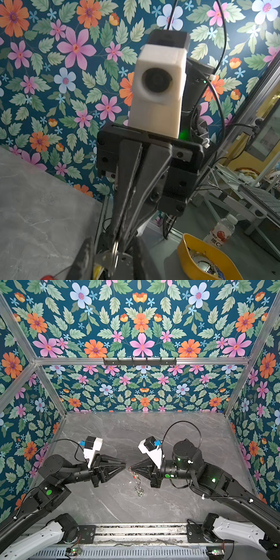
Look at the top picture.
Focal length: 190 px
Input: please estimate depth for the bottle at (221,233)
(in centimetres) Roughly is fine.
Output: Depth: 86 cm.
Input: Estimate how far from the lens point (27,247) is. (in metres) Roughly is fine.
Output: The depth is 0.43 m.
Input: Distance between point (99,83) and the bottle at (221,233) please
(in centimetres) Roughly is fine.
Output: 79 cm
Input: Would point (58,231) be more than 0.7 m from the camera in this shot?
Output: Nope
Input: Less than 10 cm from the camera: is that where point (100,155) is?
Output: Nope
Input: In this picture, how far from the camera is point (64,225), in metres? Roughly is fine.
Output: The depth is 0.55 m.
